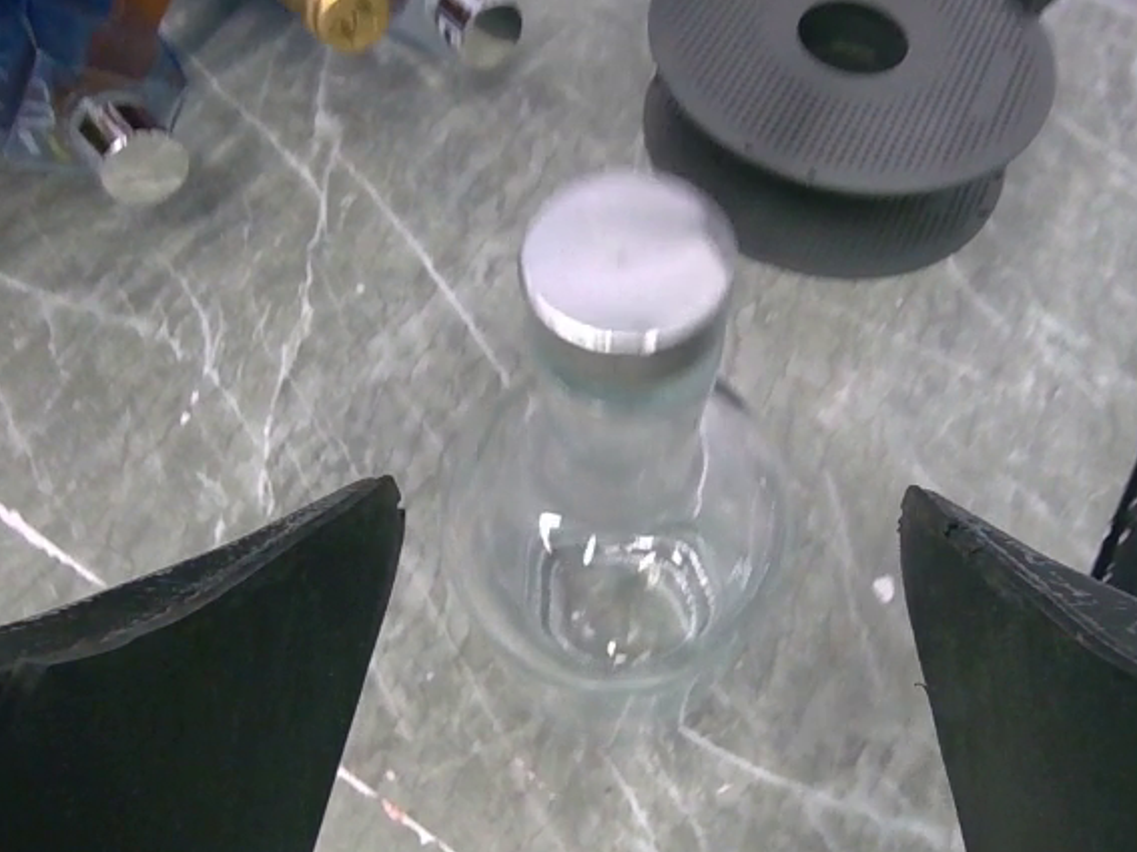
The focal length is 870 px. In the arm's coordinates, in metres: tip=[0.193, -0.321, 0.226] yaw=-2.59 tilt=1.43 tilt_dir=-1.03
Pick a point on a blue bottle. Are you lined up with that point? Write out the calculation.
Blue bottle: at (63, 67)
Going straight down, the gripper lands at: (620, 729)
Error right in the picture ≈ -0.228 m
Error up in the picture ≈ 0.218 m
Picture right, in the arm's axes = (cos(yaw), sin(yaw)) = (cos(-2.59), sin(-2.59)) = (-0.852, -0.524)
Picture up, in the arm's axes = (-sin(yaw), cos(yaw)) = (0.524, -0.852)
Move = error right * picture right + error up * picture up = -0.228 * (-0.852, -0.524) + 0.218 * (0.524, -0.852) = (0.308, -0.066) m
Target = tip + move = (0.193, -0.321) + (0.308, -0.066) = (0.501, -0.387) m
Length of the move = sqrt(0.308^2 + (-0.066)^2) = 0.315 m
Lined up (within 0.02 m)? 0.315 >= 0.02, so no
